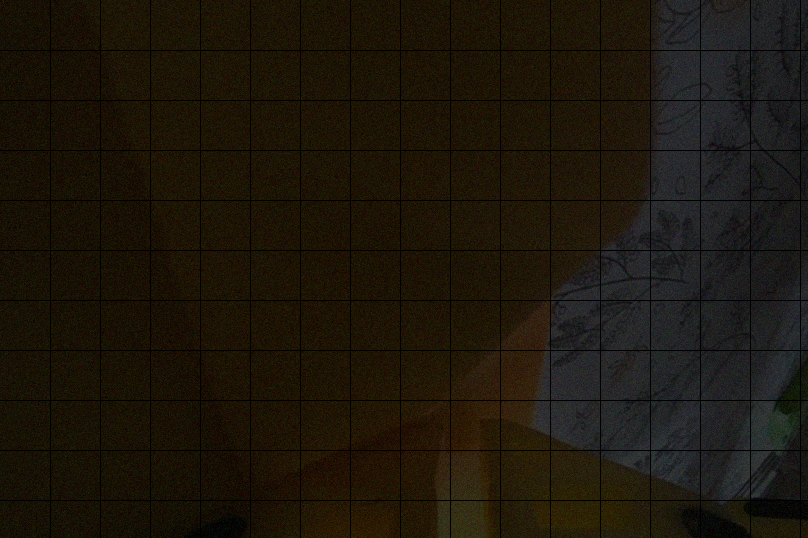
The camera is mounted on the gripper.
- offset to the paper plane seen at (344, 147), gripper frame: 1 cm to the left, 5 cm up, 1 cm back
